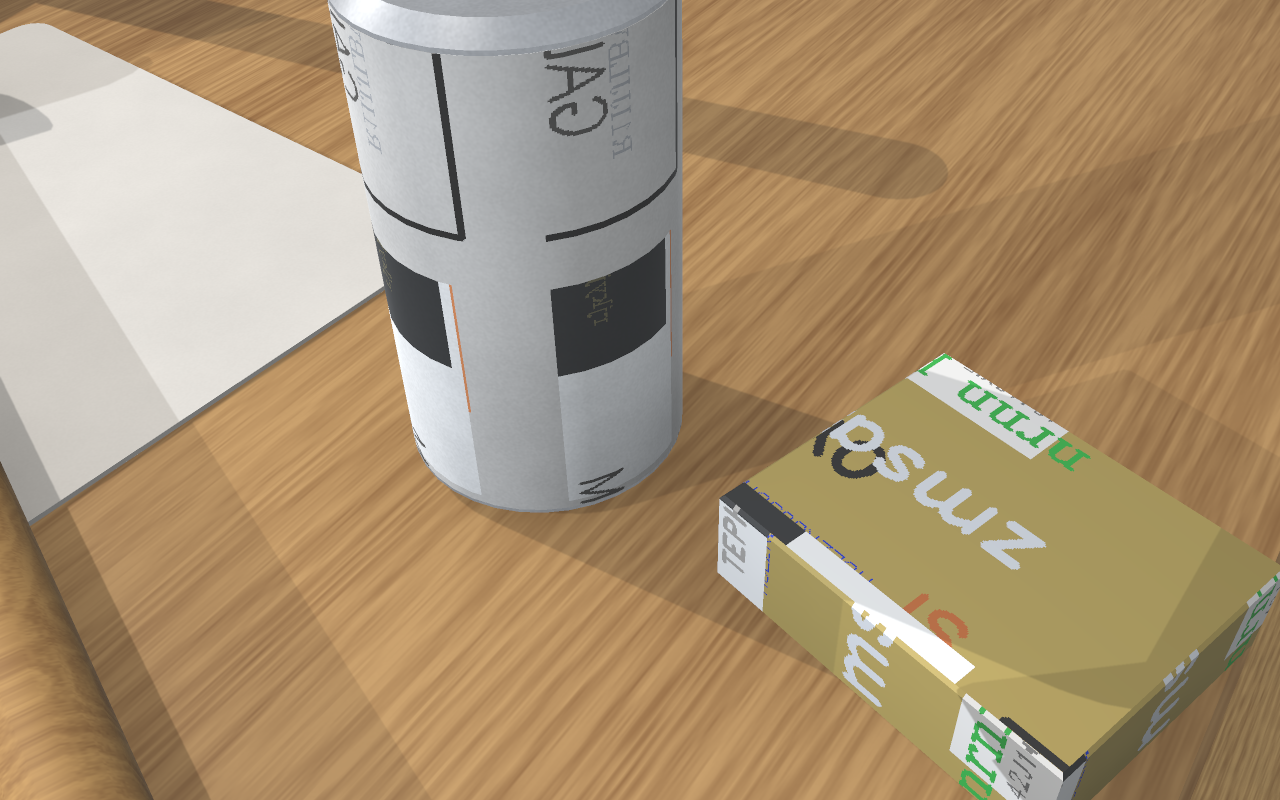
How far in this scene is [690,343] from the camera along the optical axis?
340 millimetres

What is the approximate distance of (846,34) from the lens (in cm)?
46.7

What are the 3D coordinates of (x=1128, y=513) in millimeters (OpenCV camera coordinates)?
(98, 23, 258)

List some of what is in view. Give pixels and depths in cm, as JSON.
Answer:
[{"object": "box", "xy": [994, 584], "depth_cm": 24.5}]

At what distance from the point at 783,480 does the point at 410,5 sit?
11.9 centimetres

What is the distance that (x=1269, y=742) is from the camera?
112.6 centimetres

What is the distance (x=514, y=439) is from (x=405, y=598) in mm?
42

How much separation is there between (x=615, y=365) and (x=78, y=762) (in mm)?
125

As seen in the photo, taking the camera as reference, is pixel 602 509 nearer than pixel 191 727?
No

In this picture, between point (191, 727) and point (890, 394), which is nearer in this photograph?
point (191, 727)

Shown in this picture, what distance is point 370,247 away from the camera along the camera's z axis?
1.224ft

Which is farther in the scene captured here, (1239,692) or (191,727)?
(1239,692)

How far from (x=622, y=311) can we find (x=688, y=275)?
10.5 cm

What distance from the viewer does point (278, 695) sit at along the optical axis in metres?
0.26

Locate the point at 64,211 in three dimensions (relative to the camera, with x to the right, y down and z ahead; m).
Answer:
(-0.176, -0.058, 0.391)

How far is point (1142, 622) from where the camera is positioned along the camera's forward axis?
238mm

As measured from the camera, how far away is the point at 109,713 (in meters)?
0.24

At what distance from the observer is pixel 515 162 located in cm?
22.9
